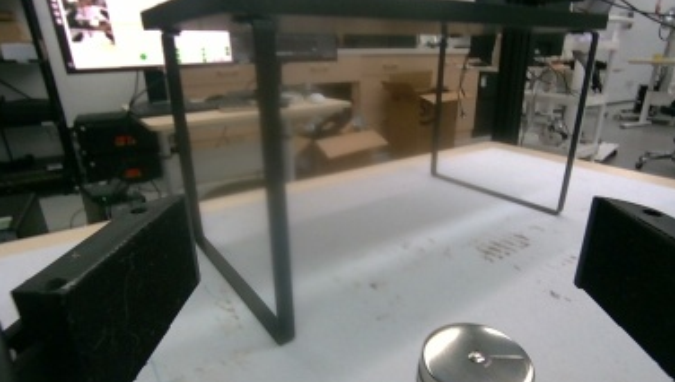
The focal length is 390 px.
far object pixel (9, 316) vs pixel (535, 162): Pixel (535, 162)
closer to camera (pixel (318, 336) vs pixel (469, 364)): Pixel (469, 364)
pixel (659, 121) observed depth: 4151 mm
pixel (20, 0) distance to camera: 2259 mm
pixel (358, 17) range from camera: 219 mm
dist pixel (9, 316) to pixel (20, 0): 2783 mm
